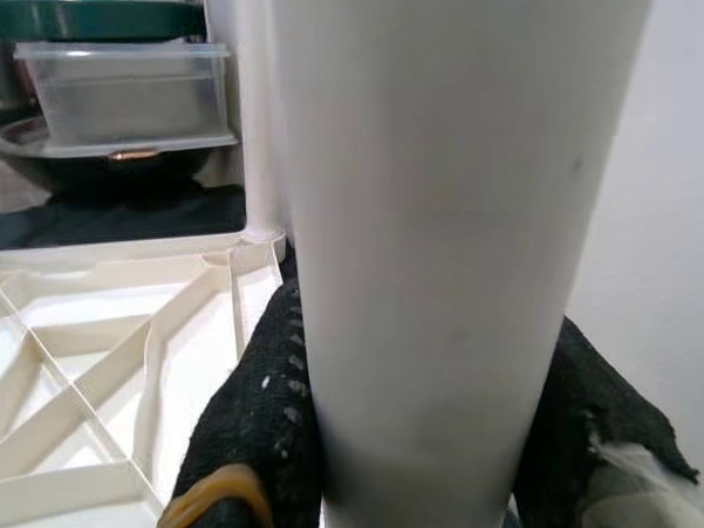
1. How much extra distance from the camera does point 164,453 have compared with point 459,472? Use centimeters.
24.1cm.
2. which is nearer, point 20,315 or point 124,437
Point 124,437.
3. How far is point 247,136 located from point 253,249? Use centimeters.
11.7cm.
4. What depth does the camera see point 253,249 at? Use centimeters.
49.9cm.
5. distance from camera to point 247,136? Use centimeters.
48.6cm.
6. Find the depth of point 455,374. Use centimeters.
5.4cm.
